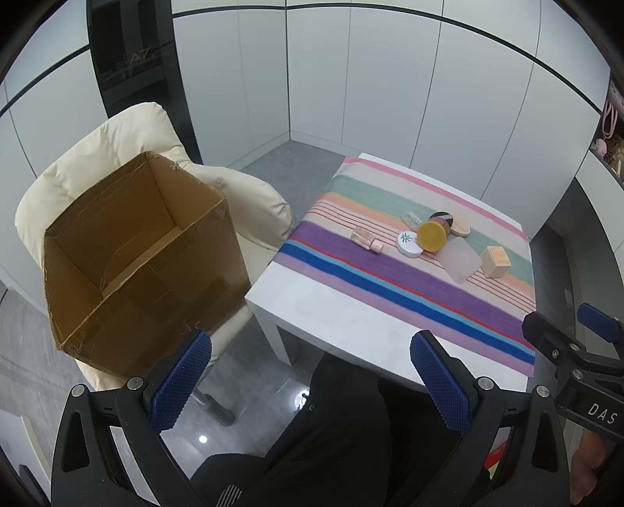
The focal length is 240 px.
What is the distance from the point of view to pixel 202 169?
1.610ft

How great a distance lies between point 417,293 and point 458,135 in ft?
3.51

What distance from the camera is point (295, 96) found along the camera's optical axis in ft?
4.31

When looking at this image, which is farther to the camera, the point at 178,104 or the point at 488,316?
the point at 178,104

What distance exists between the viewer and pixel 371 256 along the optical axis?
0.42 metres

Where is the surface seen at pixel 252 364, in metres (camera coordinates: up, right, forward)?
(-0.337, -0.194, 0.738)

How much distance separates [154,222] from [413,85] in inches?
49.88

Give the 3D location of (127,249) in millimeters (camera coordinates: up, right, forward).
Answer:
(32, -421, 434)

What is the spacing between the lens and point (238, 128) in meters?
1.18

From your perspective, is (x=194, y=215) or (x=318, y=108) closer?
(x=194, y=215)

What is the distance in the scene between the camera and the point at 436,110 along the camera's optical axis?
0.91m

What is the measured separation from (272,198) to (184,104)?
0.89 m

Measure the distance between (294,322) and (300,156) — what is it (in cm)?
137.7

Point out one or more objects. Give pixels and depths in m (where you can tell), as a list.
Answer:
- cream chair (117, 136)
- open cardboard box (136, 257): 0.460 m

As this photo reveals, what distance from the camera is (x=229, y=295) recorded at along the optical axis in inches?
14.45

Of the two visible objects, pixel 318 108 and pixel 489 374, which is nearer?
pixel 489 374

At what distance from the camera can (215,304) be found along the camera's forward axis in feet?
1.12

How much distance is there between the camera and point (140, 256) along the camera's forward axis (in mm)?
464
